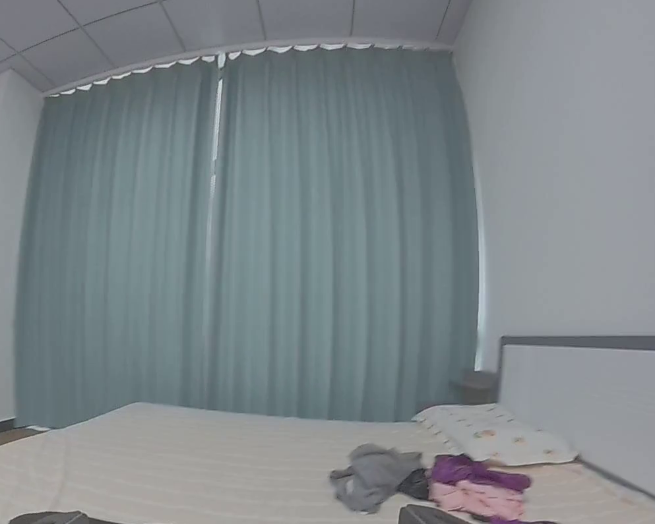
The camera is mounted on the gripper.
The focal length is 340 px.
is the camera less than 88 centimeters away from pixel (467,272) No
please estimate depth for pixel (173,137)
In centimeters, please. That's 222.9 centimeters.
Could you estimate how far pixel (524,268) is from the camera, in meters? Maybe 1.669 meters.
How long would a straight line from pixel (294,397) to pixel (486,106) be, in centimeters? Around 209.6 centimeters, point to point.
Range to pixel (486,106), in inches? Close to 81.1 inches.
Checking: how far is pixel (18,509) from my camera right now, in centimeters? 38.7 centimeters or so.
